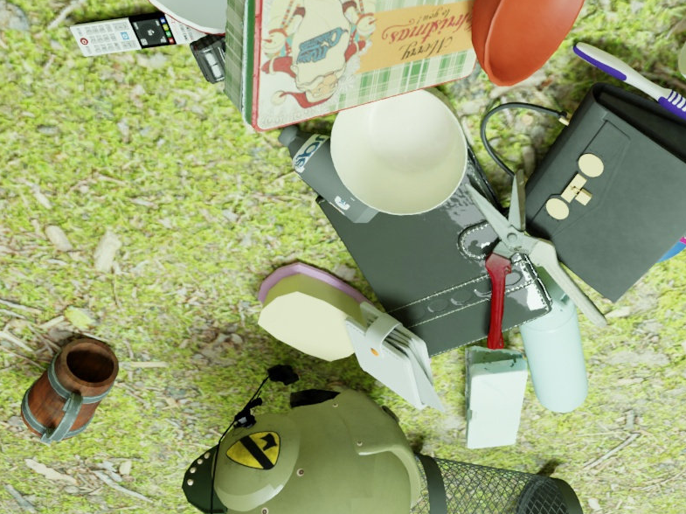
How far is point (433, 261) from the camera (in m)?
0.77
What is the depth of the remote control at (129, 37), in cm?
64.5
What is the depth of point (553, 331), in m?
0.87
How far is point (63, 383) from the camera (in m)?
0.89
